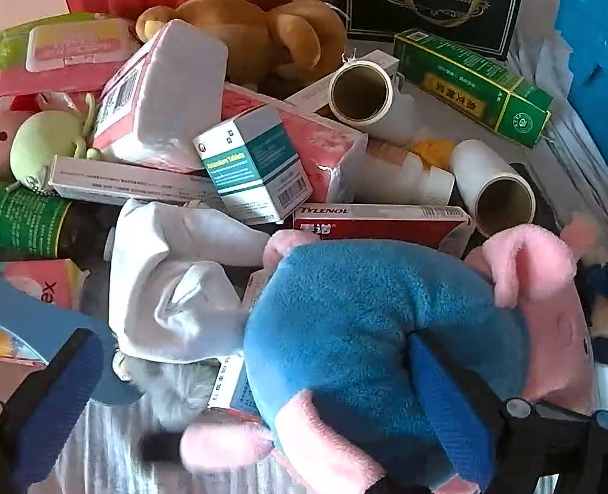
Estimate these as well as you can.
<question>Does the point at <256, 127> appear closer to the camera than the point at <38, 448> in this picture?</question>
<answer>no</answer>
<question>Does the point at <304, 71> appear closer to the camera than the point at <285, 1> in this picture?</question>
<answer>yes</answer>
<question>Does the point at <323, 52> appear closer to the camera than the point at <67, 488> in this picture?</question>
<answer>no</answer>
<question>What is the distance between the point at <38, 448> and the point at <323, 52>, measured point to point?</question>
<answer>12.3 inches</answer>
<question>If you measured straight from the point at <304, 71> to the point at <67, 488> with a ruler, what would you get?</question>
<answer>13.8 inches</answer>
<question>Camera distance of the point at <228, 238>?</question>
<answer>7.1 inches</answer>
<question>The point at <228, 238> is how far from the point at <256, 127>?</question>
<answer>2.3 inches</answer>
